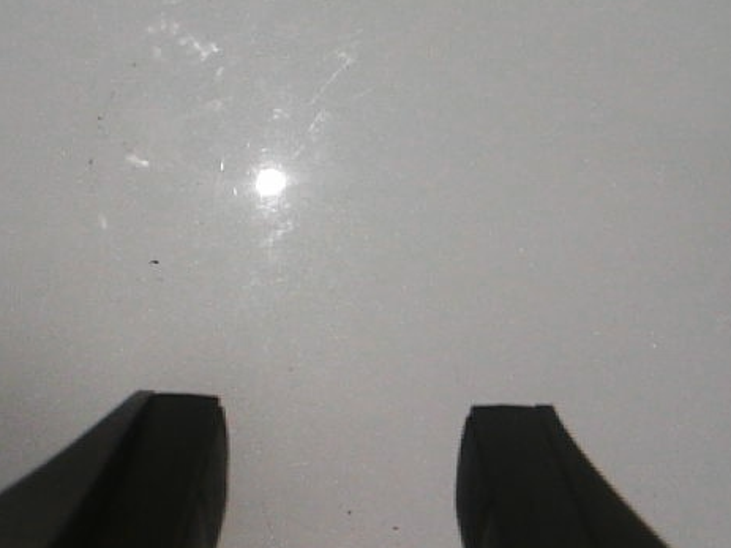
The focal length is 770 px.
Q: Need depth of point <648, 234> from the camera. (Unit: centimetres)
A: Close to 30 cm.
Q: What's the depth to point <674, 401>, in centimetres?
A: It's about 27 cm away.
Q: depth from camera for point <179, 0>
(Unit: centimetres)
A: It's roughly 34 cm from the lens.
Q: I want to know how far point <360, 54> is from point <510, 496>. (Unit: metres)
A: approx 0.27 m
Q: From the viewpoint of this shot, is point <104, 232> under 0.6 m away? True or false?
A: True
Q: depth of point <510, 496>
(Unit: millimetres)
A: Roughly 92 mm from the viewpoint.
